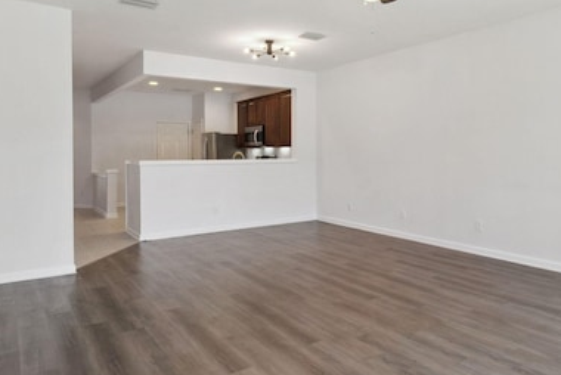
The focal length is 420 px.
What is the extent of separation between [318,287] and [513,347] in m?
1.73

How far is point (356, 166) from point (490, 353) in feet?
14.8

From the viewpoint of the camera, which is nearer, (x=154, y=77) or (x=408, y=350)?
(x=408, y=350)

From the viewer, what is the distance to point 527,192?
441 cm

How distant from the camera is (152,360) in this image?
2.66 metres

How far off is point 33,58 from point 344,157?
456cm

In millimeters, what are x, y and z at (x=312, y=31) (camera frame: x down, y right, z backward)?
(-1920, 404, -5040)

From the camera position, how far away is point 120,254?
5397mm

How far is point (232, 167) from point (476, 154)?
12.3 ft

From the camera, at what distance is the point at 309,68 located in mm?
7293

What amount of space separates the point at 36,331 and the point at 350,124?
5.13m

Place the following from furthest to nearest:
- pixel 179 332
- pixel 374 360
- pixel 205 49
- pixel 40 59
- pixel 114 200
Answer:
pixel 114 200
pixel 205 49
pixel 40 59
pixel 179 332
pixel 374 360

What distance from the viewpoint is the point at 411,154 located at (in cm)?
580

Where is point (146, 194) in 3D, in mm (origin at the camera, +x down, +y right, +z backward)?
(74, -1866, -6234)

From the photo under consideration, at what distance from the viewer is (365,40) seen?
5.39 meters

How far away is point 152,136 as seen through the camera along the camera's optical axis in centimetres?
1028

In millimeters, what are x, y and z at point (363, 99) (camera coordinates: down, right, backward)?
(-1423, 1362, -6597)

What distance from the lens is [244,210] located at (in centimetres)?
711

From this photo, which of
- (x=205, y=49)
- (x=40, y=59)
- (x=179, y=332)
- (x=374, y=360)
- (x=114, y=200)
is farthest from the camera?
(x=114, y=200)

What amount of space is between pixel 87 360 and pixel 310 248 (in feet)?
10.4

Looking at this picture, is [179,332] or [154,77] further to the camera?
[154,77]

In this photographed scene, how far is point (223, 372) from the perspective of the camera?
249 centimetres

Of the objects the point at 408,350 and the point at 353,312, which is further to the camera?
the point at 353,312
